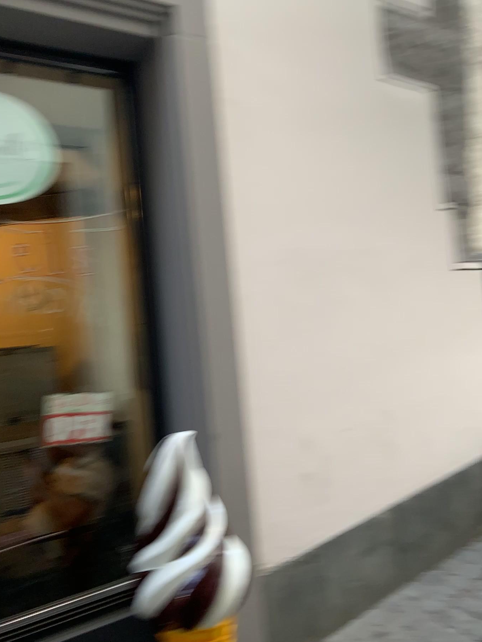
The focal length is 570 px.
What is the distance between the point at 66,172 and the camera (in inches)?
144

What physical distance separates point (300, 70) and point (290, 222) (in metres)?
0.60

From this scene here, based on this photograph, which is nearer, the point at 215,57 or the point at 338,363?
the point at 215,57

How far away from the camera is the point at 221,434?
1.87 metres

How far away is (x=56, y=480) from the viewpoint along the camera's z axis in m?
3.03

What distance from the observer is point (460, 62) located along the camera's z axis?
108 inches

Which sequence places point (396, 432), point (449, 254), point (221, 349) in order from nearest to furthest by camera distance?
point (221, 349), point (396, 432), point (449, 254)

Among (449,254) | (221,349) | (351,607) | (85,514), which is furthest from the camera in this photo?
(85,514)

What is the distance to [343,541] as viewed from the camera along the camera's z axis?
2.16 m

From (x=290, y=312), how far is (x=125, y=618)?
1159mm

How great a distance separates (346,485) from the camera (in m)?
2.19

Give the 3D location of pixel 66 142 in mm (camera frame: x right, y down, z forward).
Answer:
(-872, -895, 2822)

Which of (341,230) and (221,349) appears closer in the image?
(221,349)

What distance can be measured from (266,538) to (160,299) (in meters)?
0.90

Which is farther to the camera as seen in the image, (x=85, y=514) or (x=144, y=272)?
(x=85, y=514)

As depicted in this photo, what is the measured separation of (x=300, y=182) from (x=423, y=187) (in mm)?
746

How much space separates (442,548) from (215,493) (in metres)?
1.20

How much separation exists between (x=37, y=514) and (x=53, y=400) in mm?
1288

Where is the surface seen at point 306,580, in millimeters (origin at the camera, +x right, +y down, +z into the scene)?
(234, 930, 2046)

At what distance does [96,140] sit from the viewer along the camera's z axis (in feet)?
8.81

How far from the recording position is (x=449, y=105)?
8.87 feet

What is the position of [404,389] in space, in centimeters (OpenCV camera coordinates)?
(69, 29, 241)

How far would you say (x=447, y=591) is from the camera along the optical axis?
2.18 m
